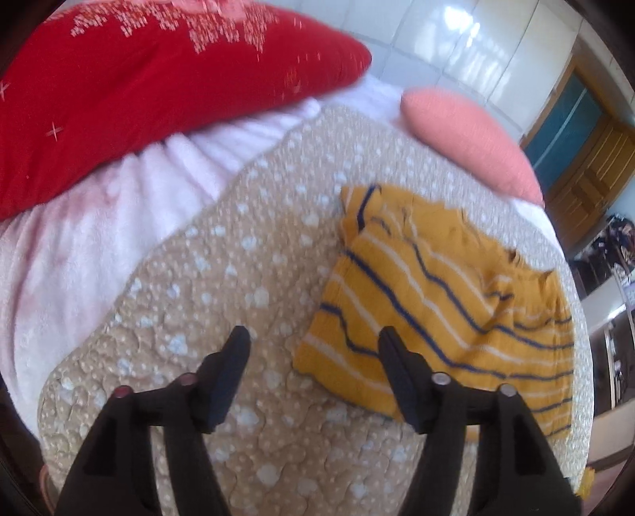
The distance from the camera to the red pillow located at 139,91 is 151 millimetres.
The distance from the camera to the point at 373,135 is 374 millimetres.
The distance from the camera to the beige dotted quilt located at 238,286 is 170 millimetres.
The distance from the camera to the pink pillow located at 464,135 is 380 millimetres.
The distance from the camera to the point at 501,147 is 369 millimetres.
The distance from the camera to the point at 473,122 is 370 millimetres.
